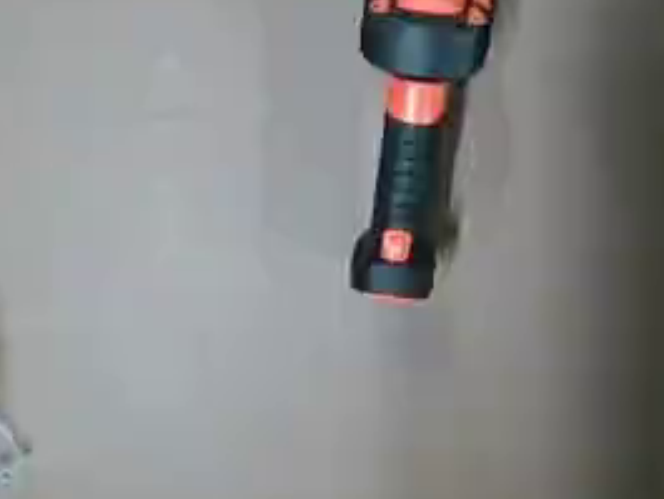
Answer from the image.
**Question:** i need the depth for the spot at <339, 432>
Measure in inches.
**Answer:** 25.5 in

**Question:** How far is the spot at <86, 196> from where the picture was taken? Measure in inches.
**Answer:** 24.4 in

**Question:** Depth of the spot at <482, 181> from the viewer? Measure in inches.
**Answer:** 23.6 in

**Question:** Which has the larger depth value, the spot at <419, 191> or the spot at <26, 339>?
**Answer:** the spot at <26, 339>

